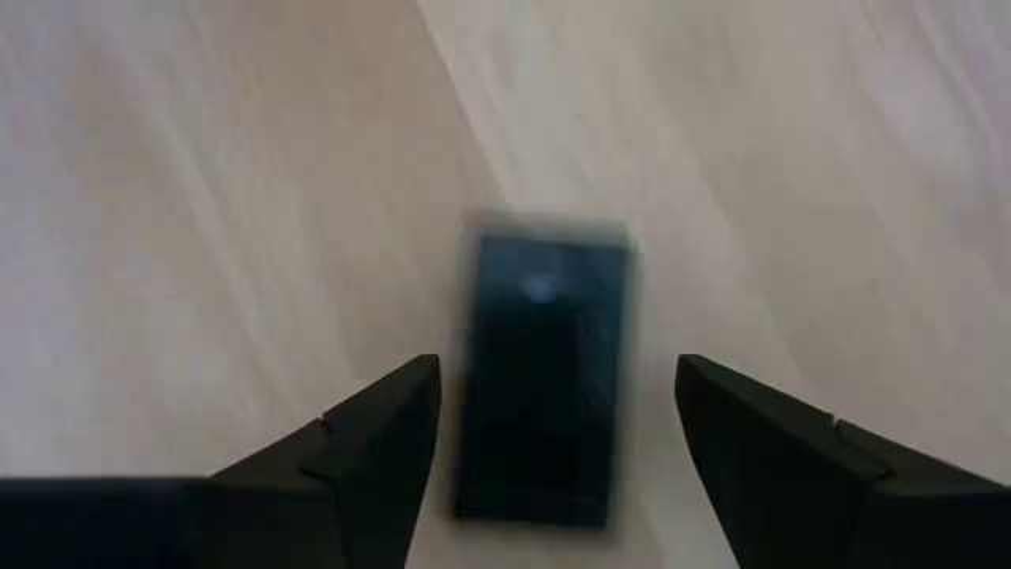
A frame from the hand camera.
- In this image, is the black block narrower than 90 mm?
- Yes.
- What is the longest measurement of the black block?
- Approx. 67 mm.
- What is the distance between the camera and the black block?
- Approx. 117 mm.
